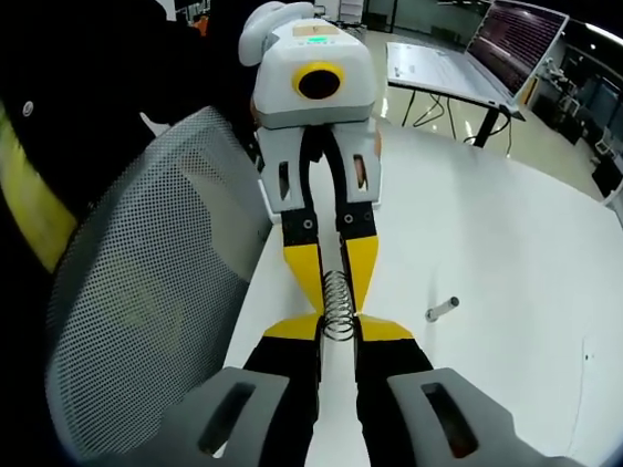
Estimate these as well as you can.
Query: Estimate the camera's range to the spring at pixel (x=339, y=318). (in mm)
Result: 117 millimetres
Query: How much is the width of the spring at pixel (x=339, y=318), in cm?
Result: 1.6 centimetres
